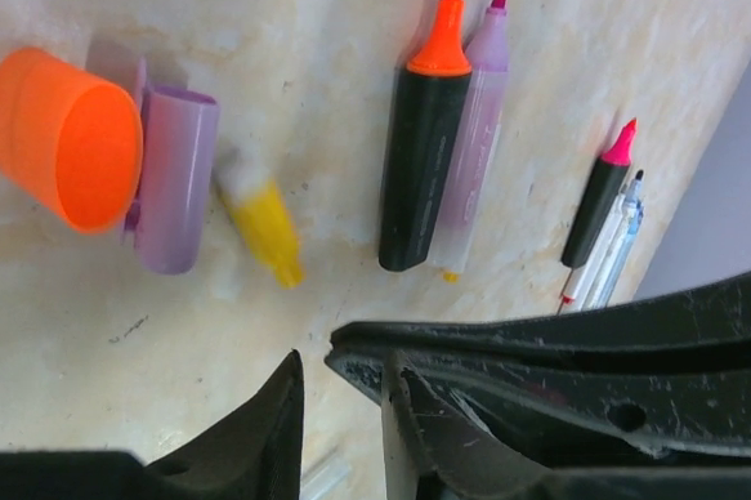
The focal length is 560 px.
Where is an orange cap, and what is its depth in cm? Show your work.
Location: (62, 116)
Edge pixels: (35, 198), (91, 75)
Apparent size = √((91 - 35)² + (198 - 75)²) = 135 px
Real size ≈ 2.3 cm
Distance = focal length × real size / apparent size = 560 × 2.3 / 135 = 9.5 cm
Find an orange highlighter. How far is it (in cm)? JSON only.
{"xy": [434, 77], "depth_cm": 17.4}
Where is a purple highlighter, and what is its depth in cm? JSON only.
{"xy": [487, 48], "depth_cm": 19.5}
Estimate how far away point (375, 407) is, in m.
0.272
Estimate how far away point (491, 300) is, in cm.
32.1
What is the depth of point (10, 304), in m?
0.123
